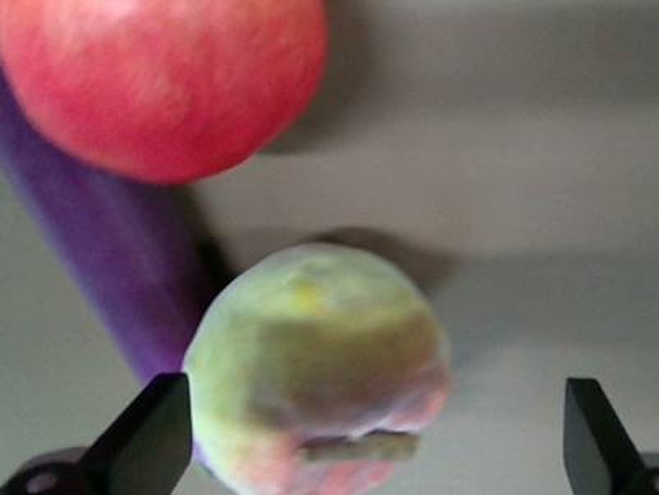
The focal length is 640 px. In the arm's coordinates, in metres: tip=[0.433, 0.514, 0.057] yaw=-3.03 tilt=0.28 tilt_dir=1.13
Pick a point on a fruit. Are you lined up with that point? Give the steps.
Fruit: at (316, 367)
Spot straight below the gripper: (389, 371)
Offset right in the image ≈ -0.018 m
Offset up in the image ≈ 0.005 m
Image right, in the arm's axes = (cos(yaw), sin(yaw)) = (cos(-3.03), sin(-3.03)) = (-0.994, -0.111)
Image up, in the arm's axes = (-sin(yaw), cos(yaw)) = (0.111, -0.994)
Move = offset right × image right + offset up × image up = -0.018 × (-0.994, -0.111) + 0.005 × (0.111, -0.994) = (0.018, -0.003) m
Target = tip + move = (0.433, 0.514) + (0.018, -0.003) = (0.451, 0.511) m
Length of the move = √(0.018² + (-0.003)²) = 0.018 m
Lined up (within 0.02 m)? 0.018 < 0.02, so yes
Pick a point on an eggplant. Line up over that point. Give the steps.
Eggplant: at (115, 231)
Spot straight below the gripper: (389, 371)
Offset right in the image ≈ -0.090 m
Offset up in the image ≈ 0.026 m
Image right, in the arm's axes = (cos(yaw), sin(yaw)) = (cos(-3.03), sin(-3.03)) = (-0.994, -0.111)
Image up, in the arm's axes = (-sin(yaw), cos(yaw)) = (0.111, -0.994)
Move = offset right × image right + offset up × image up = -0.090 × (-0.994, -0.111) + 0.026 × (0.111, -0.994) = (0.092, -0.016) m
Target = tip + move = (0.433, 0.514) + (0.092, -0.016) = (0.525, 0.498) m
Length of the move = √(0.092² + (-0.016)²) = 0.093 m
Lined up before the move (within 0.02 m)? 0.093 ≥ 0.02, so no
